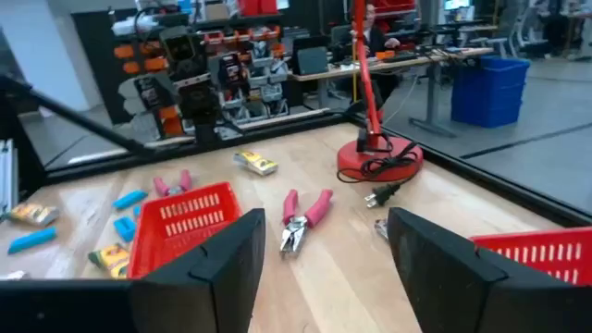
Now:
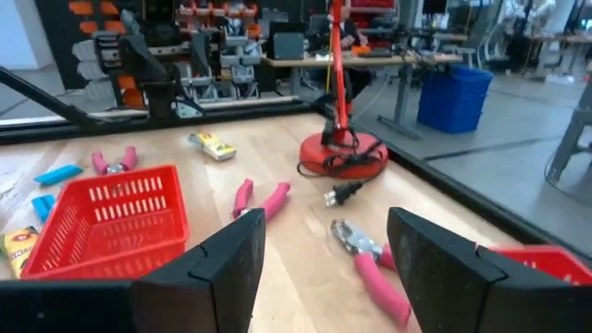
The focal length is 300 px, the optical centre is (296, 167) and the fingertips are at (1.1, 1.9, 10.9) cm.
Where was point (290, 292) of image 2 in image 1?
[344, 285]
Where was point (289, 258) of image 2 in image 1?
[338, 256]
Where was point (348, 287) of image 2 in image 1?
[395, 277]
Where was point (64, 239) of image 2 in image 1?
[148, 251]
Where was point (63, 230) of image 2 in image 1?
[146, 244]
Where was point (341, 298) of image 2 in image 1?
[390, 287]
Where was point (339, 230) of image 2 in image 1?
[384, 229]
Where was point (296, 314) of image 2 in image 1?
[351, 303]
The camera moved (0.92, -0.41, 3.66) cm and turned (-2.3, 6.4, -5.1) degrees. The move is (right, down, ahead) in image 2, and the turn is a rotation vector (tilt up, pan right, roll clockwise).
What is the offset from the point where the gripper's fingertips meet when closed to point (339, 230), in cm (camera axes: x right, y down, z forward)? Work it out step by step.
Match in image 1: (384, 229)
Lens distortion: small
Without the rotation = (384, 229) rotated by (2.3, -6.4, 5.1) degrees = (343, 221)
Parallax in y = 221 - 230 = -9 px, too small to triangulate
Depth by eye ≈ 32.8 cm
Right of the camera = (x - centre x) × depth / focal length = (339 - 296) × 32.8 / 300 = 4.7 cm
Down from the camera = (y - centre y) × depth / focal length = (230 - 167) × 32.8 / 300 = 6.9 cm
Offset = (right, down, depth) - fingertips = (4.7, 6.9, 32.8) - (1.1, 1.9, 10.9) = (3.6, 5.0, 21.9) cm
Would the fingertips close on that exact spot? no
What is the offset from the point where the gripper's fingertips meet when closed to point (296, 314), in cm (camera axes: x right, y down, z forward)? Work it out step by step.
Match in image 1: (351, 303)
Lens distortion: small
Without the rotation = (351, 303) rotated by (2.3, -6.4, 5.1) degrees = (305, 290)
Parallax in y = 290 - 314 = -24 px
Pixels from centre = 290 - 167 = 123 px
Depth = (focal length × move down - pixels from centre × move ahead) / parallax = (300 × (-0.41) - 123 × 3.66) / (-24) = (-123 - 450.18) / (-24) = -573.18 / (-24) = 23.9 cm
Right of the camera = (x - centre x) × depth / focal length = (296 - 296) × 23.9 / 300 = 0.0 cm
Down from the camera = (y - centre y) × depth / focal length = (314 - 167) × 23.9 / 300 = 11.7 cm
Offset = (right, down, depth) - fingertips = (0.0, 11.7, 23.9) - (1.1, 1.9, 10.9) = (-1.1, 9.8, 13.0) cm
Would the fingertips close on that exact spot? no
